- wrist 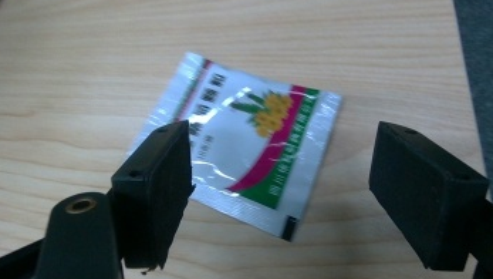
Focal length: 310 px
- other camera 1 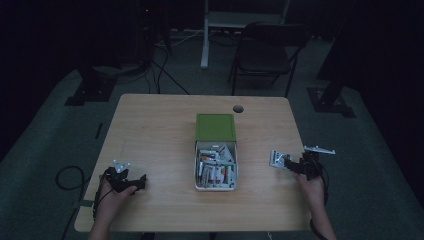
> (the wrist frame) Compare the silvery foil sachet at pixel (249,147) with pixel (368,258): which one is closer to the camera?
pixel (368,258)
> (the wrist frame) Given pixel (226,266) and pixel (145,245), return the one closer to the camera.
pixel (145,245)
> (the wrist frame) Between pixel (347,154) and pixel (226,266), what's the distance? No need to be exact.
7 centimetres
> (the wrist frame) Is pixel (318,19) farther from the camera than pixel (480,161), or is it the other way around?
pixel (318,19)
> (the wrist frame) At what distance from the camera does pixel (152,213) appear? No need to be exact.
7 centimetres
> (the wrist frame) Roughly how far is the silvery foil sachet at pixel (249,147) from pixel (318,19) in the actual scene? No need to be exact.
8 centimetres
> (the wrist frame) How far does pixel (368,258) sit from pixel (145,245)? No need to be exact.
9 centimetres
